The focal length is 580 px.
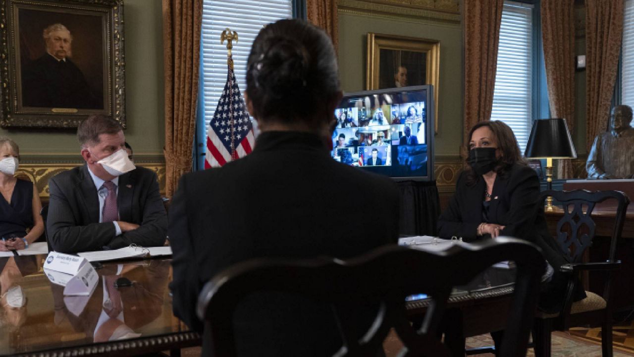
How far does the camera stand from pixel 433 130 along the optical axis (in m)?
6.43

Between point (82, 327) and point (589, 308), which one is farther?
point (589, 308)

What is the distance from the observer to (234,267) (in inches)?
27.2

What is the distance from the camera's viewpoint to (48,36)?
5633mm

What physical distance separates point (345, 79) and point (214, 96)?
1699 mm

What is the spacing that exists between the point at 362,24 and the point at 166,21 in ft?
8.20

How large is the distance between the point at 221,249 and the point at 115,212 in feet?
7.85

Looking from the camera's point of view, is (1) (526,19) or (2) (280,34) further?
(1) (526,19)

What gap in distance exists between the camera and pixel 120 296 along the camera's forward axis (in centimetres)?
181

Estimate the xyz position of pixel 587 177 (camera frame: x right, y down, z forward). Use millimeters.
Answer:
(3913, -18, 8352)

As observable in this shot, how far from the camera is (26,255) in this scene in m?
3.04

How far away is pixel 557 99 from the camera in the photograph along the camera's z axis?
8.51m

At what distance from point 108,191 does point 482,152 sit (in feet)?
7.01

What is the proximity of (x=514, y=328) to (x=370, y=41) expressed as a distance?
261 inches

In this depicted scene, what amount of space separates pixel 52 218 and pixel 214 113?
11.4 ft

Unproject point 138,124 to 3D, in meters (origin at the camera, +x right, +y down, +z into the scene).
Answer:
(-1.90, -0.57, 6.13)

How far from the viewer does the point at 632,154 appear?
771 cm

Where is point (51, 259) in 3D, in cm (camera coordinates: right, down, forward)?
(-101, 31, 220)

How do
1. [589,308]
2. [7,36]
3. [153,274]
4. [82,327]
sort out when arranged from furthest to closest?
[7,36] > [589,308] > [153,274] > [82,327]

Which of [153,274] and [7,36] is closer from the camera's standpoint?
[153,274]

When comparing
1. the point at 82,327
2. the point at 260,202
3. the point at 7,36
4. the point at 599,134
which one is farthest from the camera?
the point at 599,134

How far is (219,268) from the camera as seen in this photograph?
1.07 meters

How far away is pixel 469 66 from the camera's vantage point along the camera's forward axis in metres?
7.87
